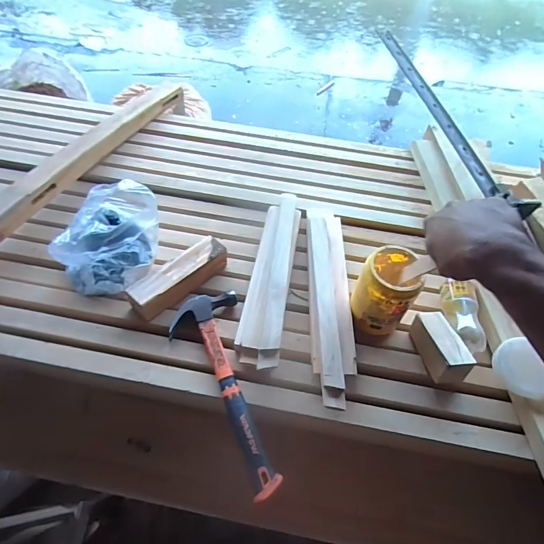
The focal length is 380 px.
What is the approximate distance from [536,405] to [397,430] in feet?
0.66

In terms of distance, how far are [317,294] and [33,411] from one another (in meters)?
0.52

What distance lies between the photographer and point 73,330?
0.63 m

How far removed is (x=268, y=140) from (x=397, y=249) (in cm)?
50.7

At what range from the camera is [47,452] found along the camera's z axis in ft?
2.11

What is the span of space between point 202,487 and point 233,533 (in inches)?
29.57

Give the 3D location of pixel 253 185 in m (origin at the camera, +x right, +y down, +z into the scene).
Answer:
(-0.041, -0.194, 0.849)

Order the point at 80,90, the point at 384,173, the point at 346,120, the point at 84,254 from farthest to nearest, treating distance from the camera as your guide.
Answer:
the point at 346,120
the point at 80,90
the point at 384,173
the point at 84,254

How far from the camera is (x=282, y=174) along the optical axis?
2.926 ft

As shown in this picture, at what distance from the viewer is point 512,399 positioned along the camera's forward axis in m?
0.59

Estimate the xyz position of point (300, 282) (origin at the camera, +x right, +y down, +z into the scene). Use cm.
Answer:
(5.4, 2.1, 72.1)

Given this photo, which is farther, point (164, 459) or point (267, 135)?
point (267, 135)

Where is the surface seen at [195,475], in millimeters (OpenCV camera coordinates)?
(-127, 336, 624)

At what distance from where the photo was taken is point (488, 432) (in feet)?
1.87

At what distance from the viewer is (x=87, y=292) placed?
669 millimetres

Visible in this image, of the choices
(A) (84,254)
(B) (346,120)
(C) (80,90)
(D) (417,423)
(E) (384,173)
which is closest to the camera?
(D) (417,423)

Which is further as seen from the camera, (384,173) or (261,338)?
(384,173)

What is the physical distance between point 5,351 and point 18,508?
0.90m

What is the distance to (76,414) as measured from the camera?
0.65m

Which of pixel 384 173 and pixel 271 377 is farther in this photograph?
pixel 384 173

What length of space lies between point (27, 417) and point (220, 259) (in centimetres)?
42.4

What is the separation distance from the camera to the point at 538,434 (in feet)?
1.79

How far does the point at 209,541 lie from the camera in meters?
1.16
